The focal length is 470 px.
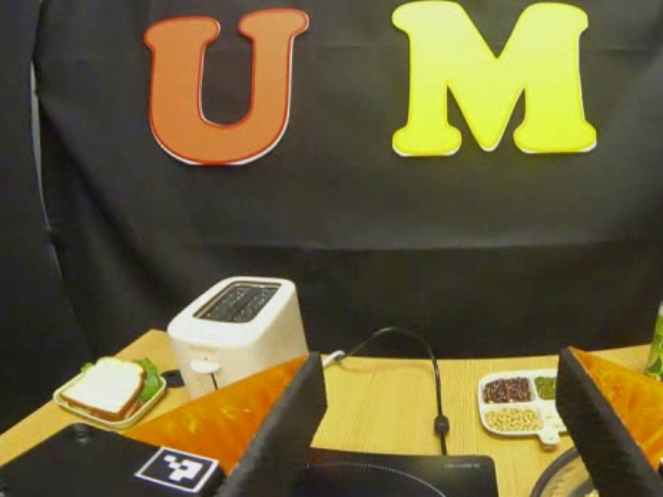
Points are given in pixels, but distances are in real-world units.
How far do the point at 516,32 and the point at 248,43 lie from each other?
46.2 centimetres

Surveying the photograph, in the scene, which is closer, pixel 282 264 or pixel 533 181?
pixel 533 181

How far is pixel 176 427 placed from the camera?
0.107 metres

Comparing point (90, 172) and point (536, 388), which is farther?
point (90, 172)

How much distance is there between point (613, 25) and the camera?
0.583 m

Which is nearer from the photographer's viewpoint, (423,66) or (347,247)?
(423,66)

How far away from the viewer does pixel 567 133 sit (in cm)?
66.4

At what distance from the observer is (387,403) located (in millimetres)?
589

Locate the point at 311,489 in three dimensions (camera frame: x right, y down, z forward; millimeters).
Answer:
(-37, 271, 397)

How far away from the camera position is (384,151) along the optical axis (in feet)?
2.378

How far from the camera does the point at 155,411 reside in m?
0.565

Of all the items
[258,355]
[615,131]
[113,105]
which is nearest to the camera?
[258,355]

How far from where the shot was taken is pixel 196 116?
0.755m

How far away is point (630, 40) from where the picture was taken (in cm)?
58.1

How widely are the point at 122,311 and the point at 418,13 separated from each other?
85.5cm

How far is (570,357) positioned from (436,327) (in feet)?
2.200

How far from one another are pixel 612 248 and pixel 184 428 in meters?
0.772

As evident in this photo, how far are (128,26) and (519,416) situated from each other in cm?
95.9

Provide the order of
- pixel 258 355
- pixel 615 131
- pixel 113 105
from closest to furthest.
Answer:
pixel 258 355 < pixel 615 131 < pixel 113 105

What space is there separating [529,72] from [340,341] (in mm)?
629

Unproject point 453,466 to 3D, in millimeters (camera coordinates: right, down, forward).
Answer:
(106, 263, 418)

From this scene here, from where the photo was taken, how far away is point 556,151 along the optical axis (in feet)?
2.208

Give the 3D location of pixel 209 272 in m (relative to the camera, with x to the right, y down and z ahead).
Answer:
(-0.224, 0.056, 0.822)
